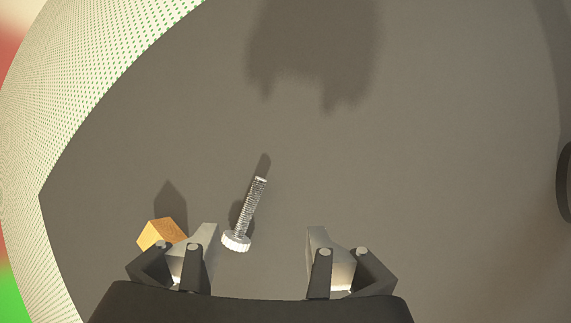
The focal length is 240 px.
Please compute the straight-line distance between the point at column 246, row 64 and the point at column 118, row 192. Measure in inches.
8.0
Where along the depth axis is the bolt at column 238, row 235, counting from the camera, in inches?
7.3
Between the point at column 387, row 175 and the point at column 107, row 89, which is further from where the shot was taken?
point at column 107, row 89
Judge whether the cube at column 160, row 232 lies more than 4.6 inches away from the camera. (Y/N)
Y
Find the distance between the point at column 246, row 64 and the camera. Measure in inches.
8.3
